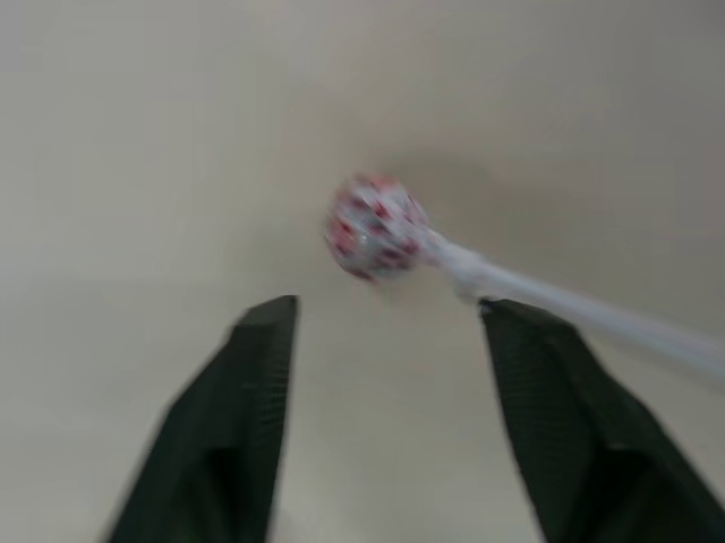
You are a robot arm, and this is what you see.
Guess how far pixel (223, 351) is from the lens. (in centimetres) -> 7.5 centimetres.
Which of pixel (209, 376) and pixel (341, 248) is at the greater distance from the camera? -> Pixel (341, 248).
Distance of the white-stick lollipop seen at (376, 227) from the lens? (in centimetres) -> 10.5 centimetres.
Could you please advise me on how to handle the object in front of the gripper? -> Grip the lollipop gently, so that the candy doesn't crack and the stick doesn't bend.
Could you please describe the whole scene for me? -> A lollipop with a red and white wrapper and a white stick lies on a plain, pale surface. Two dark gripper fingers reach in from the bottom of the view, and the picture is slightly blurry.
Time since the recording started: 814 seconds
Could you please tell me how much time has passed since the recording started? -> 814 seconds have passed since the recording started.
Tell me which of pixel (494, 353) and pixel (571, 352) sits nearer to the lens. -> Pixel (571, 352).
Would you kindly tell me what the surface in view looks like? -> It is a plain, smooth-looking surface in a pale, off-white or beige colour.
